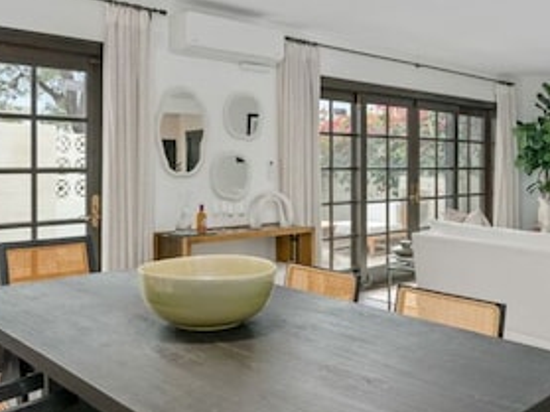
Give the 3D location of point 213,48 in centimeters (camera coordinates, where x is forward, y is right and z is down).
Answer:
(435, -43, -113)

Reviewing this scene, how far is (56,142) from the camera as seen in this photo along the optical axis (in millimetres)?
3955

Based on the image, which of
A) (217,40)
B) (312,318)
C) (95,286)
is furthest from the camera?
(217,40)

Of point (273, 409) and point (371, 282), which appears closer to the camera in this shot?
point (273, 409)

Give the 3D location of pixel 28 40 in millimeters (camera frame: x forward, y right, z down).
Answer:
(3732, -1468, -1001)

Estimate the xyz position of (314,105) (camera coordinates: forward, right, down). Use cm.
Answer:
(516, 35, -87)

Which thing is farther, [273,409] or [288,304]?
[288,304]

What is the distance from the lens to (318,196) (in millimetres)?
5193

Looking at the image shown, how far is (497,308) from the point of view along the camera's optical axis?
182 cm

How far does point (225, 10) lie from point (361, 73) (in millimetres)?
1621

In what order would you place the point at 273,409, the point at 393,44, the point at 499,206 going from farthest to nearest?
the point at 499,206
the point at 393,44
the point at 273,409

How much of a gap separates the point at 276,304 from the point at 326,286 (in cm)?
43

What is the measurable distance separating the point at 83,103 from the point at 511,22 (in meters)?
3.36

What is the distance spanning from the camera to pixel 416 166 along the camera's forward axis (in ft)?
20.8

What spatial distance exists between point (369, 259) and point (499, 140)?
2.56 meters

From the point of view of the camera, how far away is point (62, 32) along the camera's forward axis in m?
3.87

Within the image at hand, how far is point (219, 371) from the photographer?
1392 mm

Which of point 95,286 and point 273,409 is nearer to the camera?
point 273,409

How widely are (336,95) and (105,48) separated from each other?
7.54 ft

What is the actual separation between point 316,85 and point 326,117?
1.50 feet

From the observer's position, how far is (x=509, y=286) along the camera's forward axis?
386cm

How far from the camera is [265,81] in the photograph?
4937 millimetres

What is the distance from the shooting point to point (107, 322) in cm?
182
